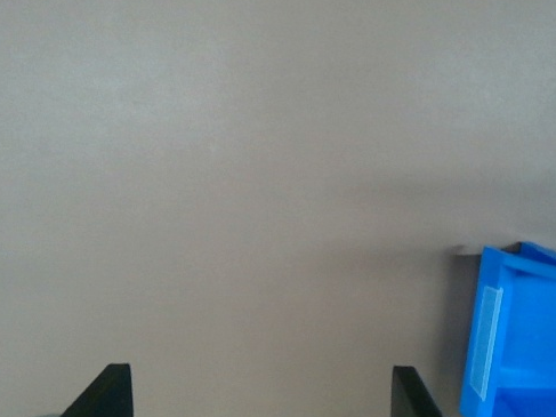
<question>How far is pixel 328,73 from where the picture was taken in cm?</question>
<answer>56.8cm</answer>
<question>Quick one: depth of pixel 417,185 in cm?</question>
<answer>58.6cm</answer>
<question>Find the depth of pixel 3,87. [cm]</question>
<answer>57.3cm</answer>
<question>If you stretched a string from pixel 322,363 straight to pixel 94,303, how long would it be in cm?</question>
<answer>33.3cm</answer>
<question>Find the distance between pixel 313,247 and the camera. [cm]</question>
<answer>60.0cm</answer>
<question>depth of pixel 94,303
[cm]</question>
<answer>61.7cm</answer>
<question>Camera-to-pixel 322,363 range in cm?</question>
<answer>62.4cm</answer>
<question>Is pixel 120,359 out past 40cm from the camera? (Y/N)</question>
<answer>Y</answer>
